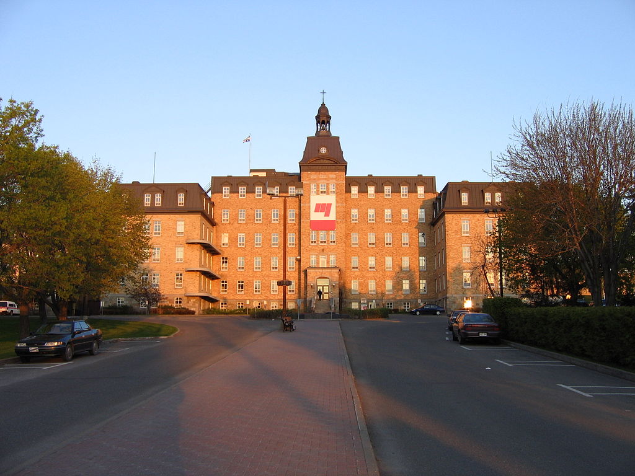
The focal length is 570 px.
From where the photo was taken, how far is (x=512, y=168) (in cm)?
2606

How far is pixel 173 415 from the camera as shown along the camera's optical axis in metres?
9.44

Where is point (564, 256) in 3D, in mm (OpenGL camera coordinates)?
(13635, -1009, -31625)

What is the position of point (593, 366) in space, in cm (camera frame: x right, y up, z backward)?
(811, -378, -1683)

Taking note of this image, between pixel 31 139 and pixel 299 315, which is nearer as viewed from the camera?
pixel 31 139

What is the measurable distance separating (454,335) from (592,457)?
20457 mm

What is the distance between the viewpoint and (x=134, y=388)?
43.3ft

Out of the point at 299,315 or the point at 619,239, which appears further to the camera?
the point at 299,315

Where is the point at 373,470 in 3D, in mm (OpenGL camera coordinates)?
(614, -2577, -6344)

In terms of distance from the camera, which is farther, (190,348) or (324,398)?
(190,348)

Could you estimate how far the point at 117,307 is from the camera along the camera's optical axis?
6284cm

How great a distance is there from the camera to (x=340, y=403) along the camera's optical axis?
10.8 m

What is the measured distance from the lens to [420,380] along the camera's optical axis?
14.5 meters

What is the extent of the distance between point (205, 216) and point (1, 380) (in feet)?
185

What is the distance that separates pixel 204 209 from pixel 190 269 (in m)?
8.10

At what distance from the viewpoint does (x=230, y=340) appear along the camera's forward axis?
2797cm

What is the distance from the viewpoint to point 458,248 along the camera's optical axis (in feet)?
221

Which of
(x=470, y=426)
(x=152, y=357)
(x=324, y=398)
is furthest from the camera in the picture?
(x=152, y=357)

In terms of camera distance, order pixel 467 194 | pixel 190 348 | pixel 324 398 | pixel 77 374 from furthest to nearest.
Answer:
pixel 467 194 → pixel 190 348 → pixel 77 374 → pixel 324 398

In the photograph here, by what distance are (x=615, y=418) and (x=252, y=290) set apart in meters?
65.9

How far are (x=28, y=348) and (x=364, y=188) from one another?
5988cm

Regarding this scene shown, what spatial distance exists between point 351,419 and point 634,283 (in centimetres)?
2898

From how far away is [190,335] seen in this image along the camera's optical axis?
104 ft
